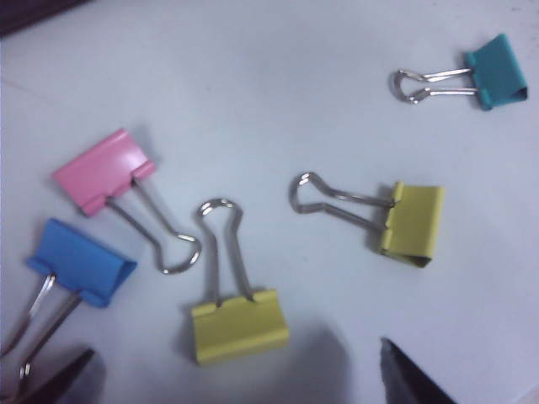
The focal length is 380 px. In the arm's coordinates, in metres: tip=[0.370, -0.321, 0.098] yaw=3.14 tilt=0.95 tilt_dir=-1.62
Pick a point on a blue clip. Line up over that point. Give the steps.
Blue clip: at (80, 262)
Going straight down, the gripper lands at: (239, 358)
Error right in the picture ≈ -0.047 m
Error up in the picture ≈ 0.024 m
Picture right, in the arm's axes = (cos(yaw), sin(yaw)) = (cos(3.14), sin(3.14)) = (-1.000, 0.002)
Picture up, in the arm's axes = (-sin(yaw), cos(yaw)) = (-0.002, -1.000)
Move = error right * picture right + error up * picture up = -0.047 * (-1.000, 0.002) + 0.024 * (-0.002, -1.000) = (0.047, -0.024) m
Target = tip + move = (0.370, -0.321) + (0.047, -0.024) = (0.417, -0.345) m
Length of the move = sqrt(0.047^2 + (-0.024)^2) = 0.053 m
Lined up before moving (within 0.02 m)? 0.053 >= 0.02, so no
